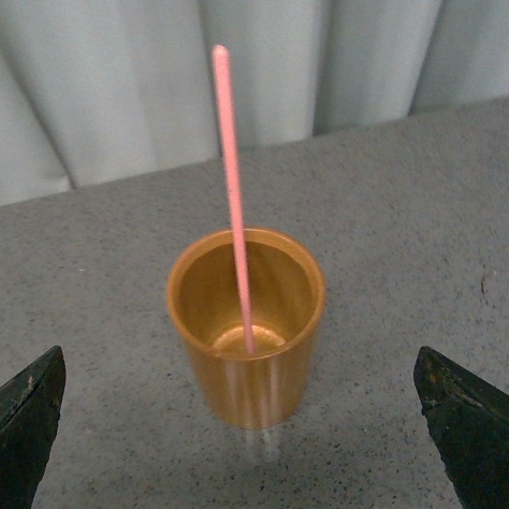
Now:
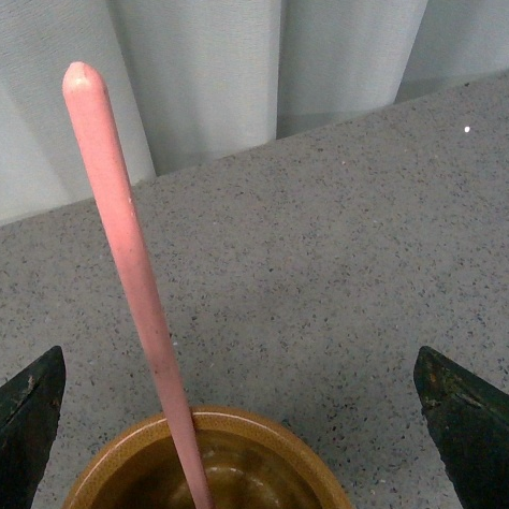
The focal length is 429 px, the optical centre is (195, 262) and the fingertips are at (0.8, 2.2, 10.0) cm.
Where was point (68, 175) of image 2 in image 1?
[159, 148]
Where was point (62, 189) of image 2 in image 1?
[154, 158]
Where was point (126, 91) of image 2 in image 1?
[204, 83]
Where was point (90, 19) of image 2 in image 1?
[189, 22]
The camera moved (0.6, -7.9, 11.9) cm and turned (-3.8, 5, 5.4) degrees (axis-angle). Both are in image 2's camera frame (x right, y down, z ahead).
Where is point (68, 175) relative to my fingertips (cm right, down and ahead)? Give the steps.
Match in image 1: (159, 148)
Lens distortion: small
Without the rotation = (159, 148) rotated by (3.8, -5, -5.4) degrees = (108, 121)
Shift in y = 121 - 175 = -54 px
Pixels from centre = 121 - 262 = -141 px
Depth = (focal length * move down - pixels from centre * move ahead) / shift = (429 * (-7.9) - (-141) * 11.9) / (-54) = (-3389.1 - (-1677.9)) / (-54) = -1711.2 / (-54) = 31.7 cm
Right of the camera = (x - centre x) * depth / focal length = (68 - 195) * 31.7 / 429 = -9.4 cm
Down from the camera = (y - centre y) * depth / focal length = (175 - 262) * 31.7 / 429 = -6.4 cm
Offset = (right, down, depth) - fingertips = (-9.4, -6.4, 31.7) - (0.8, 2.2, 10.0) = (-10.2, -8.6, 21.7) cm
Between the fingers? no
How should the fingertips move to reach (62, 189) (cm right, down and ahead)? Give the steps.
Match in image 1: (154, 158)
Lens distortion: small
Without the rotation = (154, 158) rotated by (3.8, -5, -5.4) degrees = (103, 132)
Shift in y = 132 - 189 = -57 px
Pixels from centre = 132 - 262 = -130 px
Depth = (focal length * move down - pixels from centre * move ahead) / shift = (429 * (-7.9) - (-130) * 11.9) / (-57) = (-3389.1 - (-1547)) / (-57) = -1842.1 / (-57) = 32.3 cm
Right of the camera = (x - centre x) * depth / focal length = (62 - 195) * 32.3 / 429 = -10.0 cm
Down from the camera = (y - centre y) * depth / focal length = (189 - 262) * 32.3 / 429 = -5.5 cm
Offset = (right, down, depth) - fingertips = (-10.0, -5.5, 32.3) - (0.8, 2.2, 10.0) = (-10.8, -7.7, 22.3) cm
Between the fingers? no
